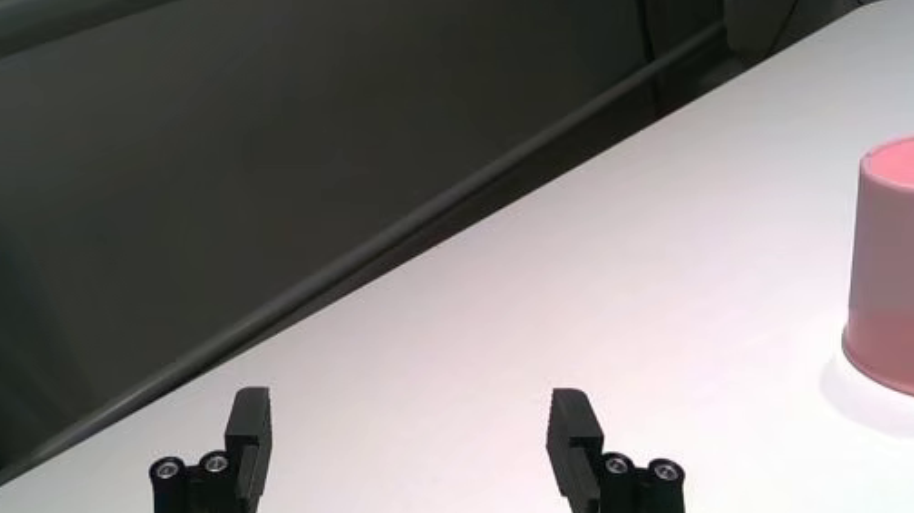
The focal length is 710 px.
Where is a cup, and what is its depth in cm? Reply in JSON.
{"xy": [909, 261], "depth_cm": 24.0}
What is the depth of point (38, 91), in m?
0.738
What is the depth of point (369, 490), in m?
0.297
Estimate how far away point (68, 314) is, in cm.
78.4
